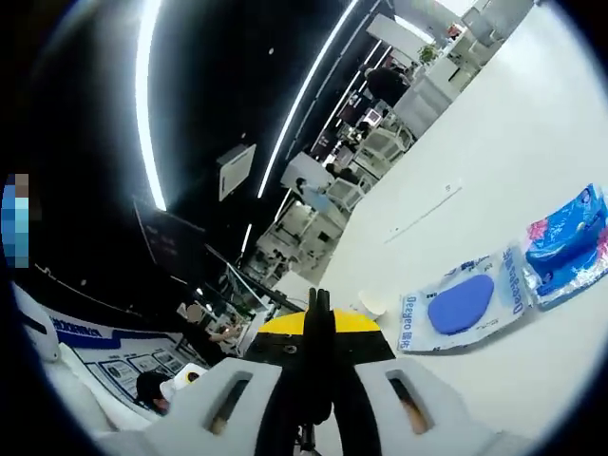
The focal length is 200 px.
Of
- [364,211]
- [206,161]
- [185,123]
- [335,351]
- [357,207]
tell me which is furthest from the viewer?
[206,161]

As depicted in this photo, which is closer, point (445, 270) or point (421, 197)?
point (445, 270)

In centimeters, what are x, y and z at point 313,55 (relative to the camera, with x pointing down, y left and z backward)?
(-325.7, 3.9, -294.1)

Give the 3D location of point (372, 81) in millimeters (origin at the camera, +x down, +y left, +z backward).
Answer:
(-1856, -765, -2101)

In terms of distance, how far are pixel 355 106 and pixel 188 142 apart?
8.934ft

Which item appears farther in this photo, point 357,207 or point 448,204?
point 357,207

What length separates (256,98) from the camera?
271.6 centimetres

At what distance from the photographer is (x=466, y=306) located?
18.3cm

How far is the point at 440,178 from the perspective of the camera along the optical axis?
1.549 ft

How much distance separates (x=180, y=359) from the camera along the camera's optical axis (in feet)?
9.515

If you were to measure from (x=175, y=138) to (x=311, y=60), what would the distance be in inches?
116.22

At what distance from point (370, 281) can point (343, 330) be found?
46.1cm

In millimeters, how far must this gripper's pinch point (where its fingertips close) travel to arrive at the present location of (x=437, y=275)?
264

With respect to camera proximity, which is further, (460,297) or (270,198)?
(270,198)

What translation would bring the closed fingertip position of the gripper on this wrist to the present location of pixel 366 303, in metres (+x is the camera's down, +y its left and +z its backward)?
(0.104, -0.088, -0.230)

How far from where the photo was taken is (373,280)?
0.497 meters

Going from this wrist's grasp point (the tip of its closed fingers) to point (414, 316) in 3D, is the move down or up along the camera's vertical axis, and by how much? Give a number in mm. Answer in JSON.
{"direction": "down", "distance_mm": 95}

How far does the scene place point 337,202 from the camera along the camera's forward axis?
3.590 meters

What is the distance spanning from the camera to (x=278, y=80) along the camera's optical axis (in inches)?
110.88

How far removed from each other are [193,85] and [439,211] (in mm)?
2514

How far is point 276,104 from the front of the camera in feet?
10.921

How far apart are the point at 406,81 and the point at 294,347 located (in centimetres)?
295.0

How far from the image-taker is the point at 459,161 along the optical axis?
41.0 centimetres

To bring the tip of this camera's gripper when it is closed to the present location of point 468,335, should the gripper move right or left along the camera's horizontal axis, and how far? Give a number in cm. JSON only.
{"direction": "right", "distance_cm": 16.8}

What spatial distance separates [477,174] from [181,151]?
2896 millimetres

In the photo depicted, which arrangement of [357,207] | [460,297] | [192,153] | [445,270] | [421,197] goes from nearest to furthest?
[460,297]
[445,270]
[421,197]
[357,207]
[192,153]

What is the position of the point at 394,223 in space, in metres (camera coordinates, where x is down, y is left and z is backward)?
(0.007, -0.250, -0.597)
